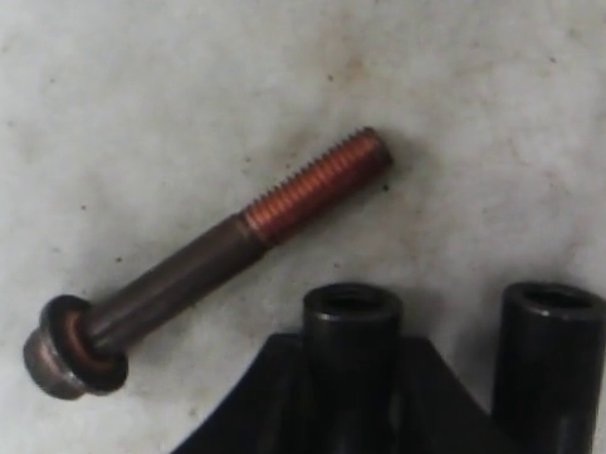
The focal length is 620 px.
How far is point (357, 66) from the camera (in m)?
0.11
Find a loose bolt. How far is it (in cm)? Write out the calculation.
Pixel: (206, 260)
Opposite edges: (30, 375), (331, 208)
Size in pixels = √((331 − 30)² + (375 − 208)²) = 344 px
Physical size ≈ 6.0 cm
Distance = focal length × physical size / size in pixels = 620 × 6.0 / 344 = 10.8 cm
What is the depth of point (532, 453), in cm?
10.6
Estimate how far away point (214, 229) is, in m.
0.11
